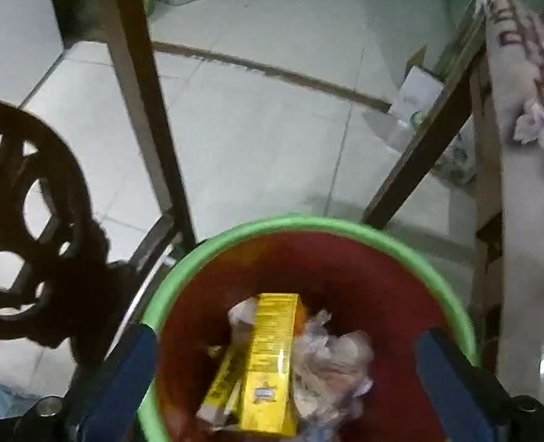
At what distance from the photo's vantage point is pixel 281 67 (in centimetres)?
135.5

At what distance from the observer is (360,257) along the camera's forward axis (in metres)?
0.314

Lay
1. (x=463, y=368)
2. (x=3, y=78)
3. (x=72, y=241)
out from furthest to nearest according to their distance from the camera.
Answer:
(x=3, y=78), (x=72, y=241), (x=463, y=368)

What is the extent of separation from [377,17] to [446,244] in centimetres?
124.4

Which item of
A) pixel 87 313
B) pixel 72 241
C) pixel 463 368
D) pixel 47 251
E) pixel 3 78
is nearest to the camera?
pixel 463 368

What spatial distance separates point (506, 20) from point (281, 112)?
0.896m

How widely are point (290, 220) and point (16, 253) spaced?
0.707ft

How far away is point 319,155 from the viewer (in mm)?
1170

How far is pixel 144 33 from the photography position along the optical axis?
272 millimetres

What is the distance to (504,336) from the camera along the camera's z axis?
214mm

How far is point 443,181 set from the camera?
46.49 inches

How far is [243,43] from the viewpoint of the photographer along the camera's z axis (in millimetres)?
1405

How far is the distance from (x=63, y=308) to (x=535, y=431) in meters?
0.356

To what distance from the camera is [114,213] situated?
99.8cm

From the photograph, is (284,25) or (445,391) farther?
(284,25)

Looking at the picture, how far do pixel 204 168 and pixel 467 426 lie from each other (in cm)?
107.3

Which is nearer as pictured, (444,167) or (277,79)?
(444,167)

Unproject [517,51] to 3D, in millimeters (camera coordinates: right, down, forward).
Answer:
(295, -206, 354)

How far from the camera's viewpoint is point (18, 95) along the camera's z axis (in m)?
1.115

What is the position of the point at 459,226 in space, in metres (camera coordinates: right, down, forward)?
(0.598, 0.017, 1.105)

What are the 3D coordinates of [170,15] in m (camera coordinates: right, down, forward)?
(-0.456, -0.909, 1.465)

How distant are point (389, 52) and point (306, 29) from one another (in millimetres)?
382

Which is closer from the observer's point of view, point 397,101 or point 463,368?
point 463,368
